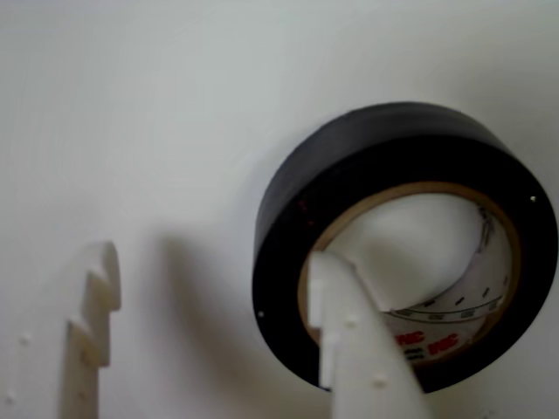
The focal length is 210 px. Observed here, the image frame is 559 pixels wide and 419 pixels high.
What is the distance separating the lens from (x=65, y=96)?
0.10 meters

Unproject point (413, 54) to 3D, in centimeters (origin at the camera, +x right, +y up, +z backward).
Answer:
(6.8, 7.5, -10.3)

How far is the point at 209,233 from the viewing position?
0.387ft

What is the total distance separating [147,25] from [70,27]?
0.04 metres

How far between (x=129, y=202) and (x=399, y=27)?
0.527ft

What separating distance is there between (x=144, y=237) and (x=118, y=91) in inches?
2.96

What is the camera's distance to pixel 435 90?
10.6 centimetres

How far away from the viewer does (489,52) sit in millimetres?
103

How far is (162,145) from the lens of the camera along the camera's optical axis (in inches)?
4.32

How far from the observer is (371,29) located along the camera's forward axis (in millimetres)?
101

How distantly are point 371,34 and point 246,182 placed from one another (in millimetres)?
93

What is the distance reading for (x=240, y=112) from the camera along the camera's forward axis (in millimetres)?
107

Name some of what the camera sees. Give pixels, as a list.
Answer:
- roll [288,218]

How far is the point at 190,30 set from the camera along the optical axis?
0.10 meters

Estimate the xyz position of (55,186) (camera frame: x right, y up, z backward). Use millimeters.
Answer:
(-115, 12, -113)
